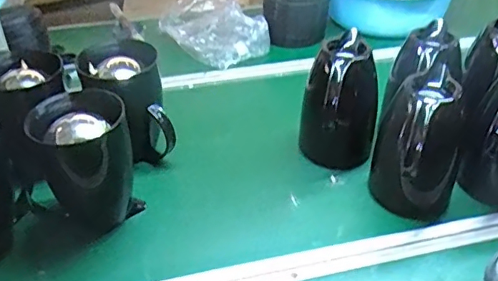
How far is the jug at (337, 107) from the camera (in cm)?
87.3
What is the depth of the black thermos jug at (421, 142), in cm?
78.0
